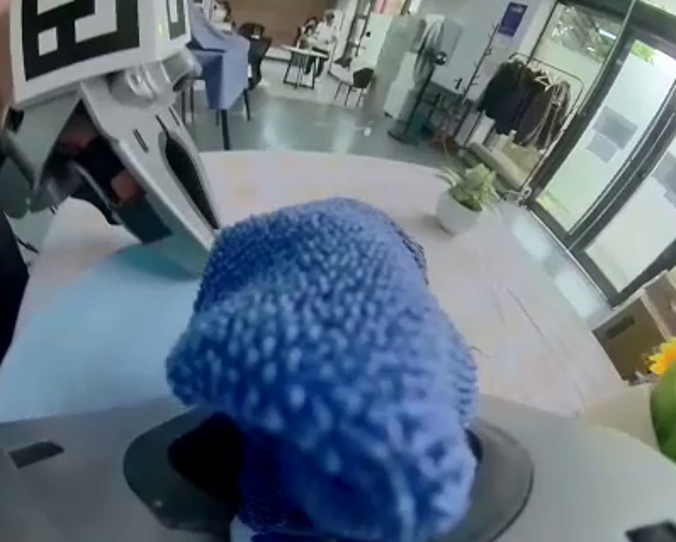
> Determine whether the surface at (355,82) is positioned at a distance of less than 30 feet from the camera. True or false?
true
> Tell me which of the surface at (257,55) and the surface at (398,126) sits nearer to the lens.
the surface at (257,55)
> Checking: how far is the surface at (445,289) from my camera right now? Use feet.
0.9 feet
